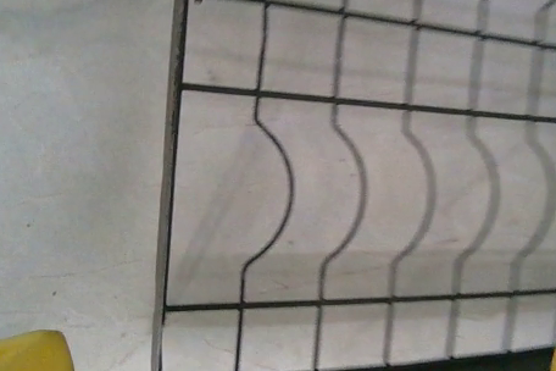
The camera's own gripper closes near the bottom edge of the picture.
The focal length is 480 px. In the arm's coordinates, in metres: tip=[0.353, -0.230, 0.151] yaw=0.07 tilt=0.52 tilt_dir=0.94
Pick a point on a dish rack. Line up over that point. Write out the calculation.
Dish rack: pixel (434, 111)
Where the gripper would land: (207, 235)
Gap right in the picture ≈ 0.117 m
Gap up in the picture ≈ 0.058 m
Picture right, in the arm's axes = (cos(yaw), sin(yaw)) = (cos(0.07), sin(0.07)) = (0.998, 0.070)
Picture up, in the arm's axes = (-sin(yaw), cos(yaw)) = (-0.070, 0.998)
Move = gap right × picture right + gap up × picture up = 0.117 × (0.998, 0.070) + 0.058 × (-0.070, 0.998) = (0.113, 0.066) m
New position = tip + move = (0.353, -0.230) + (0.113, 0.066) = (0.466, -0.164) m
Distance to move = √(0.113² + 0.066²) = 0.131 m
Lined up already (within 0.02 m)? 0.131 ≥ 0.02, so no
